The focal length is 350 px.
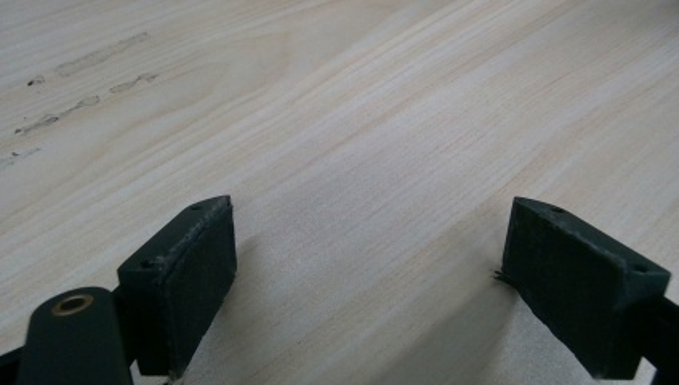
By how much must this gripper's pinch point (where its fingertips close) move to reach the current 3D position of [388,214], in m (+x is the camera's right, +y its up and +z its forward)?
(0.006, 0.001, -0.001)

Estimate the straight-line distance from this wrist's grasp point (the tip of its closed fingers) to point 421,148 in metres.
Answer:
0.033

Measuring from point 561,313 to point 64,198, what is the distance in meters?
0.146

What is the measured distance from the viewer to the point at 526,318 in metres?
0.096

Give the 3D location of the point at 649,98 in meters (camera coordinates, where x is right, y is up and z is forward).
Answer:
(0.123, 0.037, 0.137)

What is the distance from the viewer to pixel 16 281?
10.1 centimetres

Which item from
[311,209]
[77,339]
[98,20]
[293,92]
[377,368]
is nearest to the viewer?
[77,339]

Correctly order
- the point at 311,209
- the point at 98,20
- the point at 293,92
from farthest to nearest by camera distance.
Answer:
the point at 98,20, the point at 293,92, the point at 311,209

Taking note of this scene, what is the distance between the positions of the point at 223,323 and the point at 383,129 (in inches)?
3.29

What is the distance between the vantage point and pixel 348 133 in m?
0.127

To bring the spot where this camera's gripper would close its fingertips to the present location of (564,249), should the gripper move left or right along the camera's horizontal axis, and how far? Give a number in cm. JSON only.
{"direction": "right", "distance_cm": 3.7}

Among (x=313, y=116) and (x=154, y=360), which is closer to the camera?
(x=154, y=360)

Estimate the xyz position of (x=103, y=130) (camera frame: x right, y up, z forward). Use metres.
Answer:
(-0.088, 0.023, 0.128)

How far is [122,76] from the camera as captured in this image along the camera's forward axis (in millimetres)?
141

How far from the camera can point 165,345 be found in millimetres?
62

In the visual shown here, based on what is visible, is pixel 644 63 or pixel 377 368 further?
pixel 644 63

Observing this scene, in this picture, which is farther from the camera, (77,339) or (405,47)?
(405,47)

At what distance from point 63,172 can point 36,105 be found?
38 mm

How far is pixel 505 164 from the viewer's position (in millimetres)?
122

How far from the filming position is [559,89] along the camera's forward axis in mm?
139

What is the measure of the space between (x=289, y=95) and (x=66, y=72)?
0.094 metres

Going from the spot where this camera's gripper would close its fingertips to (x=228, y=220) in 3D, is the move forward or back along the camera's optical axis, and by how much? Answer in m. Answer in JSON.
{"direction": "back", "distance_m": 0.027}

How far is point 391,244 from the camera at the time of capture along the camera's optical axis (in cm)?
10.8

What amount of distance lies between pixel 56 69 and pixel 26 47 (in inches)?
0.88

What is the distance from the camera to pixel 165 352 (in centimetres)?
6.3

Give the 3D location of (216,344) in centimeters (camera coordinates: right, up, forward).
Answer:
(-3.3, -4.1, 9.4)

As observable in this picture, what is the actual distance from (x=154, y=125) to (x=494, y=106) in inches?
5.08
